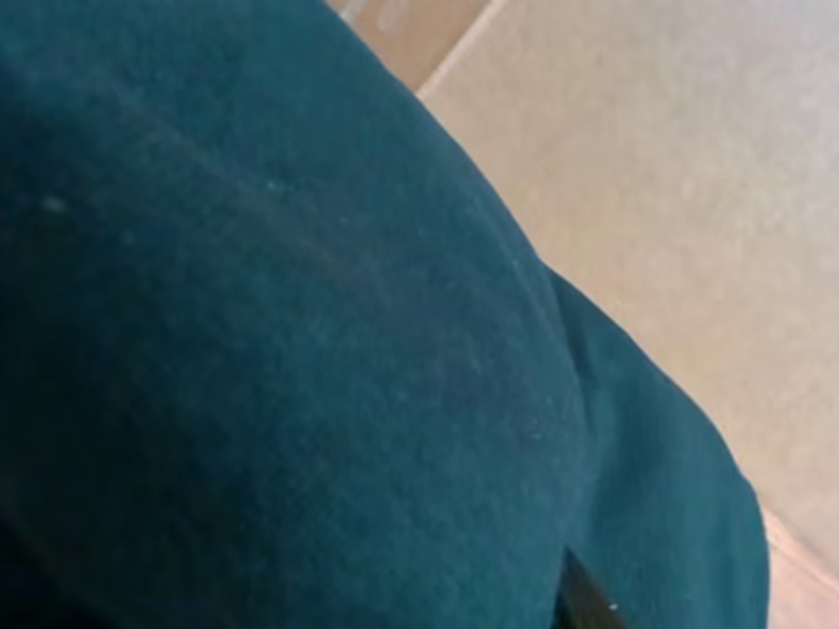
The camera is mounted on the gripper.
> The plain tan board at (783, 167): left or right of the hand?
Going by the photo, right.
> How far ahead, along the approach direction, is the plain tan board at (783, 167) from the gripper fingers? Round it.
30 cm from the fingertips.
